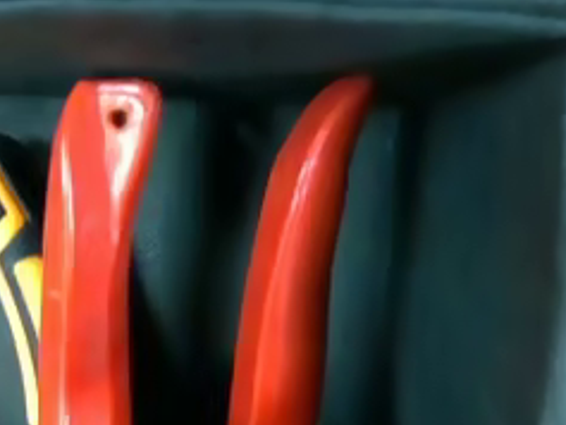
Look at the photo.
What's the camera's distance to the red pliers at pixel 89,335? Measure in inches. Just the number.
Answer:
4.3
Compare the depth of the point at 41,94 and the point at 280,63; which is closer to the camera?
Answer:
point at 280,63
Compute the depth of the point at 237,170 in camera coordinates. Measure in inches. Just the number.
Answer:
5.5
Say the depth of the point at 103,122. Measure in inches. Just the number.
Answer:
4.3
Which of the point at 218,127 and the point at 325,239 is the camera farther from?
Answer:
point at 218,127
Can you tell how far the point at 287,280 is from the camera? Measure in inches. Just the number.
Answer:
4.3
